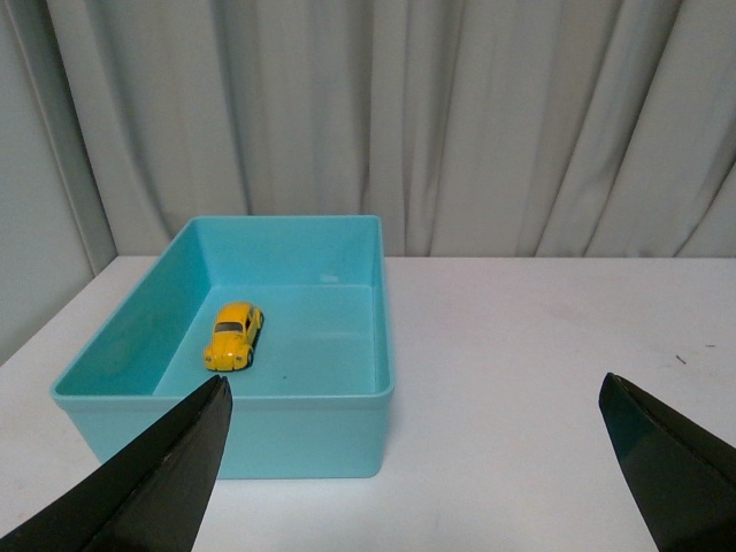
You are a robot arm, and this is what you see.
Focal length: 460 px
closer to camera (the spot at (294, 166) vs the spot at (59, 363)) ... spot at (59, 363)
far object the spot at (368, 105) vs the toy ... spot at (368, 105)
can see the bin ... Yes.
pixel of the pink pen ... Not in this picture.
